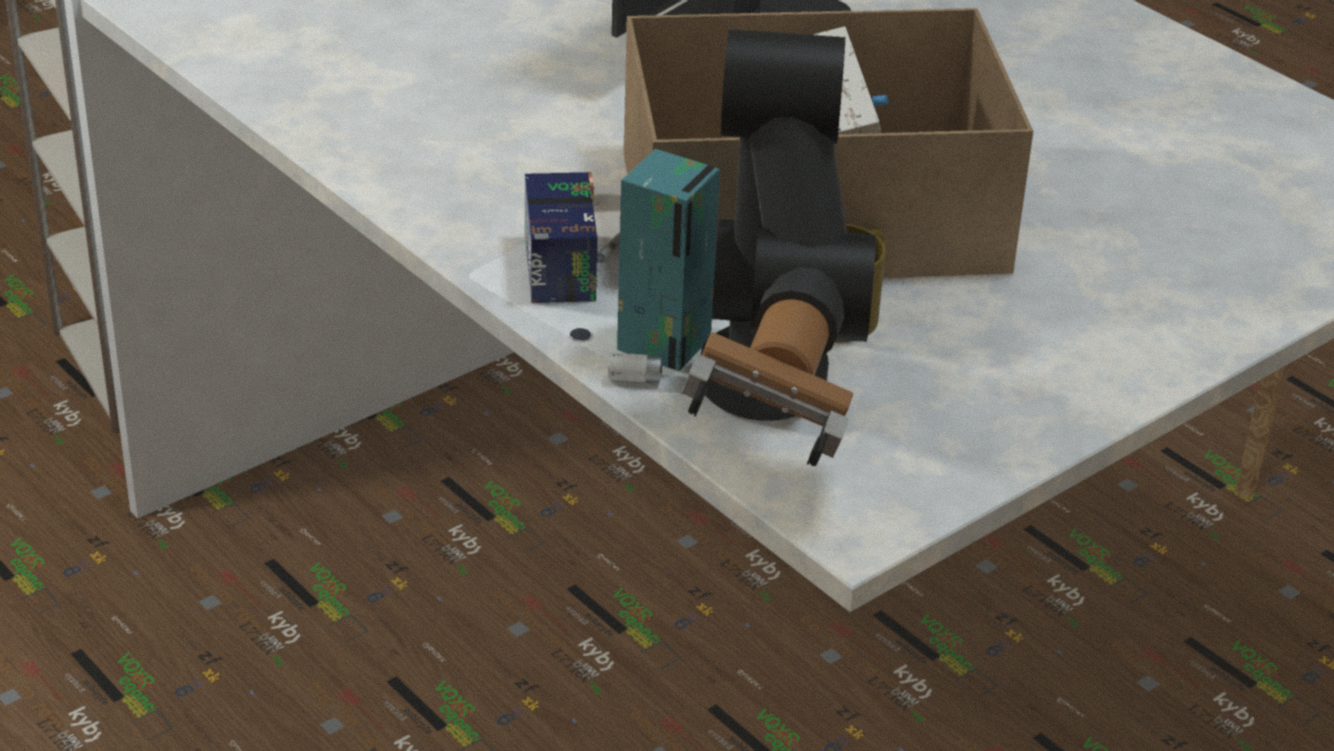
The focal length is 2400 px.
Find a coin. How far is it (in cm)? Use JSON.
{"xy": [580, 334], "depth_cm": 236.1}
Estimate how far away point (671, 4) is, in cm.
273.4
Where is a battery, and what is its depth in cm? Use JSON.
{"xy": [635, 367], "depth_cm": 228.8}
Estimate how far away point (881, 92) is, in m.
2.63
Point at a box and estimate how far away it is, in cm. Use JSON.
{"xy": [560, 237], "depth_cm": 236.3}
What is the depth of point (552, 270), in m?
2.38
